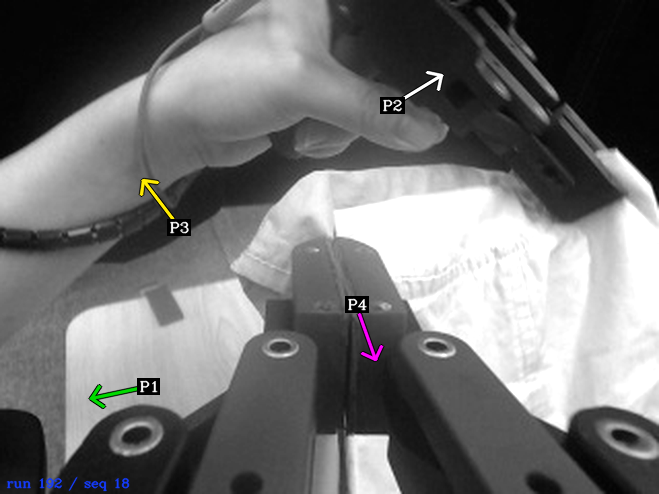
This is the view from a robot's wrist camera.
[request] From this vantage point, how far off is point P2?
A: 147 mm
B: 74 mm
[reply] A
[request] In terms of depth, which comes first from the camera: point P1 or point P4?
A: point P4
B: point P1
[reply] A
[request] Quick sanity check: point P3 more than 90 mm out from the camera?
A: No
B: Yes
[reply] B
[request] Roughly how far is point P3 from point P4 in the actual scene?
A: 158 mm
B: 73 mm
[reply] A
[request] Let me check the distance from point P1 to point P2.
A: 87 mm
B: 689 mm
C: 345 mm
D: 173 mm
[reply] C
